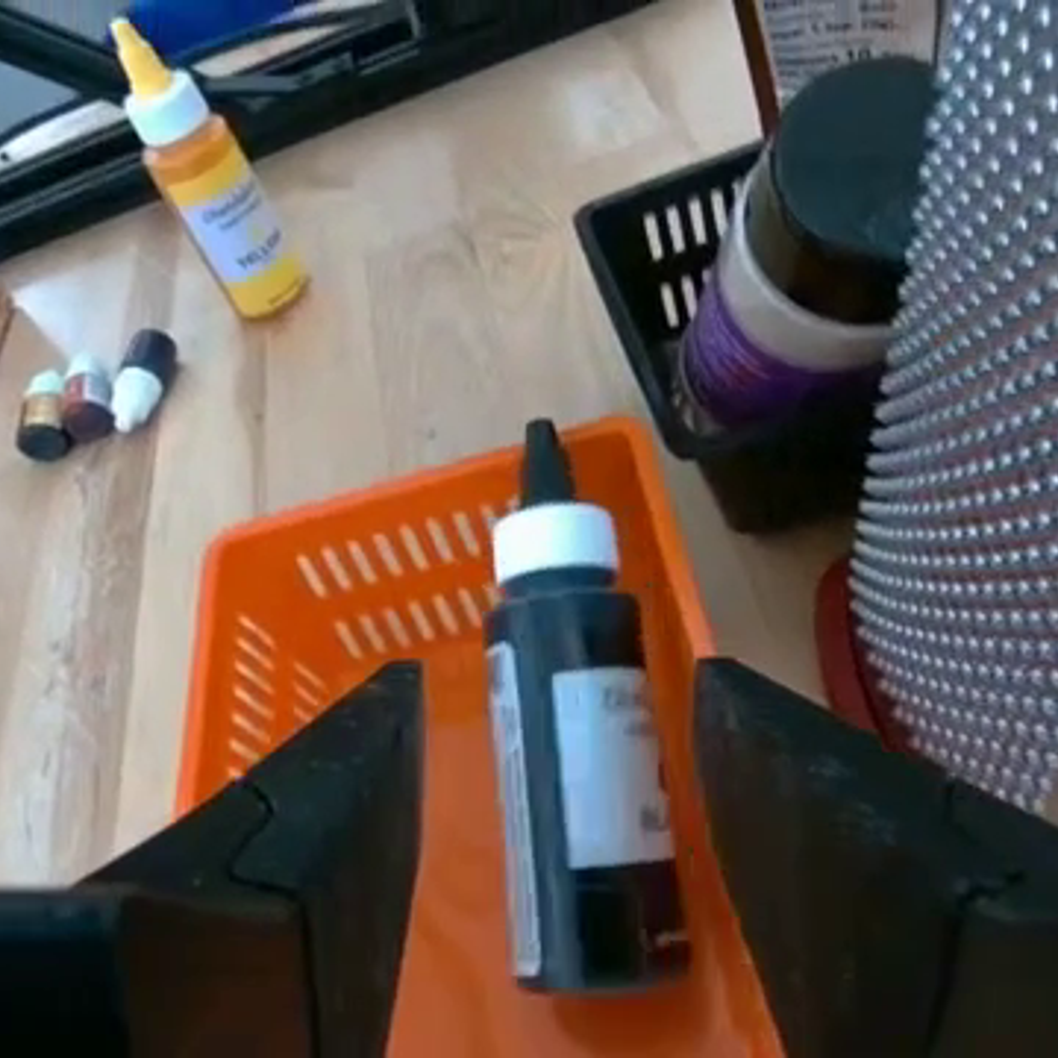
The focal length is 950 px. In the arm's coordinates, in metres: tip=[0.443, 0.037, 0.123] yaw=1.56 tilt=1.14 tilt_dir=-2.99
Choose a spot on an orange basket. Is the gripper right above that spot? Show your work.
Orange basket: at (351, 586)
Going straight down, the gripper lands at: (716, 1011)
Offset right in the picture ~ -0.071 m
Offset up in the picture ~ 0.100 m
Picture right, in the arm's axes = (cos(yaw), sin(yaw)) = (cos(1.56), sin(1.56)) = (0.011, 1.000)
Picture up, in the arm's axes = (-sin(yaw), cos(yaw)) = (-1.000, 0.011)
Move = offset right * picture right + offset up * picture up = -0.071 * (0.011, 1.000) + 0.100 * (-1.000, 0.011) = (-0.101, -0.070) m
Goal = tip + move = (0.443, 0.037) + (-0.101, -0.070) = (0.342, -0.033) m
Distance to move = sqrt((-0.101)**2 + (-0.070)**2) = 0.123 m
Lined up (within 0.02 m)? 0.123 >= 0.02, so no
